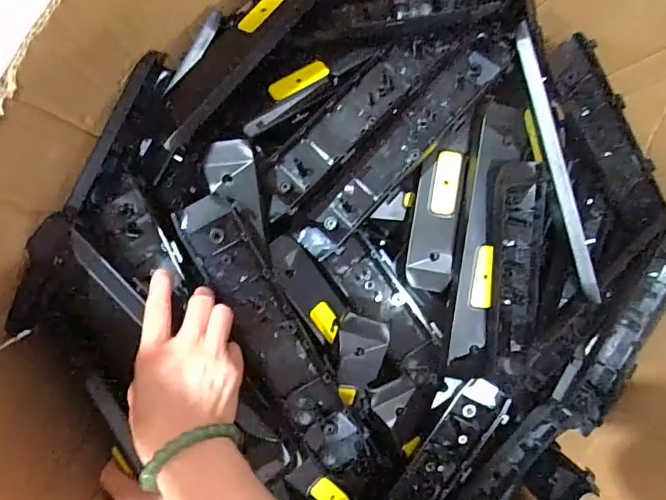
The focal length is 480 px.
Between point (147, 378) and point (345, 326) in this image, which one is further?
point (345, 326)

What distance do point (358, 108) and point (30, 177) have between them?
0.944 ft

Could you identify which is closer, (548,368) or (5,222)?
(5,222)

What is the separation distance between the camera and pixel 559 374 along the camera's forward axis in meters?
0.517

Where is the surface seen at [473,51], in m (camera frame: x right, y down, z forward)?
(0.138, -0.196, 0.477)

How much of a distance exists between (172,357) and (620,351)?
1.611ft

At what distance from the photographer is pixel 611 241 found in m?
0.547

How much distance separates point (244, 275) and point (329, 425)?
16.4 cm

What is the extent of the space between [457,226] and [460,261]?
3.5cm

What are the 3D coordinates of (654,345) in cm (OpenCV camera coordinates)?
(35.8, 10.7, 53.8)

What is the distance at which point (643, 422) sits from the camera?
506 mm

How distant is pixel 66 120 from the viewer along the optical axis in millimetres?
379

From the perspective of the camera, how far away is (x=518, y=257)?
1.583ft

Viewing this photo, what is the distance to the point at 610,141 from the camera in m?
0.508

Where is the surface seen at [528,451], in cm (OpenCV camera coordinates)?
(20.9, 21.5, 51.6)

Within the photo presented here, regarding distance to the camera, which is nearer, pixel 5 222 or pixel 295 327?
pixel 5 222

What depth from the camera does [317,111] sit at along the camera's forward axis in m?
0.470

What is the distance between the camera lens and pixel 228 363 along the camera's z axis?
0.362 metres

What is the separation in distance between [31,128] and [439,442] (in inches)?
17.97

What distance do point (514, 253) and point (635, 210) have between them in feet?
0.550

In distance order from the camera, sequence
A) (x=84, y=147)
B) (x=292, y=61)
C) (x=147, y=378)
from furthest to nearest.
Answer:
(x=292, y=61) > (x=84, y=147) > (x=147, y=378)

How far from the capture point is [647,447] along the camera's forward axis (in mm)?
488

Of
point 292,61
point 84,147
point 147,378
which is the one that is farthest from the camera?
point 292,61
